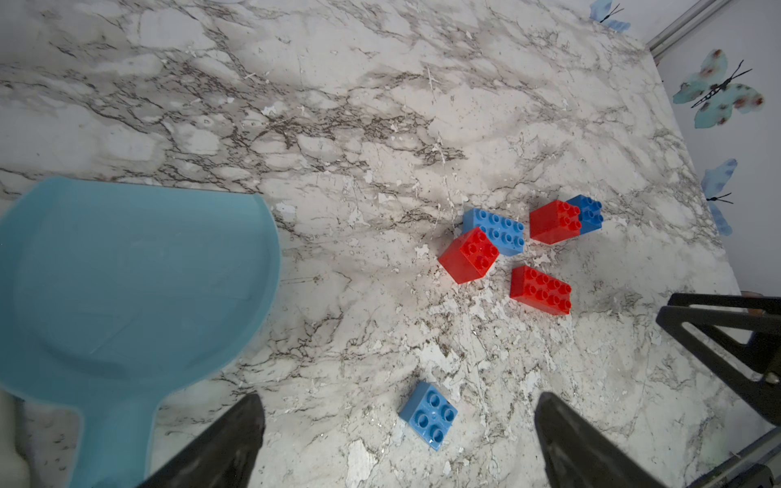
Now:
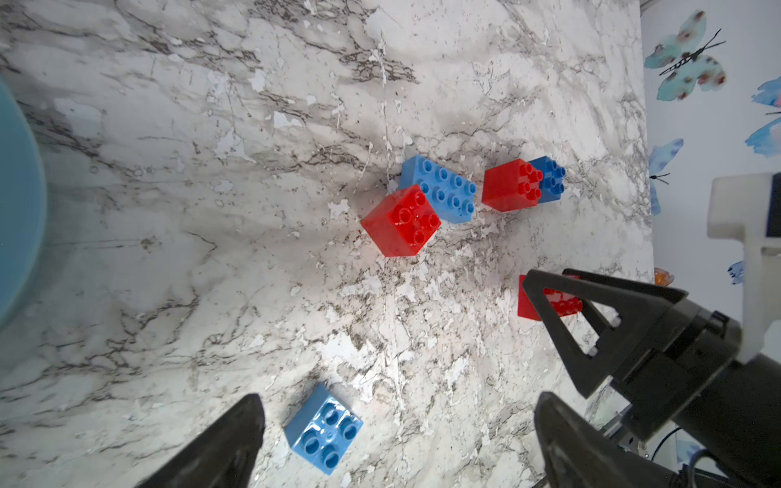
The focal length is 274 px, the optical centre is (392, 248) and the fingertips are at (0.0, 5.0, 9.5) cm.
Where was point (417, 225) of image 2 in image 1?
[481, 255]
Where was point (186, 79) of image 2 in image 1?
[332, 183]
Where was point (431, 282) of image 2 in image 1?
[496, 304]
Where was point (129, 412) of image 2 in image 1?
[309, 387]
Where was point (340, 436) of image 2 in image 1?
[442, 419]
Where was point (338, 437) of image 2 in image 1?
[440, 420]
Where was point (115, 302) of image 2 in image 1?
[301, 315]
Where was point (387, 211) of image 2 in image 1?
[456, 249]
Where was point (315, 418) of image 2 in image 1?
[422, 401]
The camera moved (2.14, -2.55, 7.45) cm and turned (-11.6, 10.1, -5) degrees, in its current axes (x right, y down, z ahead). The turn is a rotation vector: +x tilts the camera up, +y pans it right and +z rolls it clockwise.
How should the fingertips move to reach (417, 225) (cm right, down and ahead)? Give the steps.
Same point in image 1: (481, 255)
Lens distortion: small, but non-square pixels can throw off triangulation
Estimated depth ≈ 17.5 cm
Right of the camera = (x - centre x) * depth / focal length = (417 - 392) * 17.5 / 274 = 1.6 cm
Down from the camera = (y - centre y) * depth / focal length = (225 - 248) * 17.5 / 274 = -1.5 cm
Offset = (right, down, depth) - fingertips = (1.6, -1.5, 17.5) - (0.0, 5.0, 9.5) = (1.6, -6.5, 8.0) cm
Between the fingers? no
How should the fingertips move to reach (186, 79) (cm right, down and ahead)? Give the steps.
Same point in image 1: (332, 183)
Lens distortion: small
With the camera's turn undone = (332, 183) rotated by (11.6, -10.1, 5) degrees = (281, 106)
Shift in x = 281 - 186 = 95 px
Pixels from centre = 281 - 392 = -111 px
Depth = (focal length * move right - pixels from centre * move ahead) / shift = (274 * 2.14 - (-111) * 7.45) / 95 = (586.36 - (-826.95)) / 95 = 1413.31 / 95 = 14.9 cm
Right of the camera ≈ -11.3 cm
Down from the camera ≈ -8.7 cm
Offset = (right, down, depth) - fingertips = (-11.3, -8.7, 14.9) - (0.0, 5.0, 9.5) = (-11.3, -13.7, 5.4) cm
Between the fingers? no
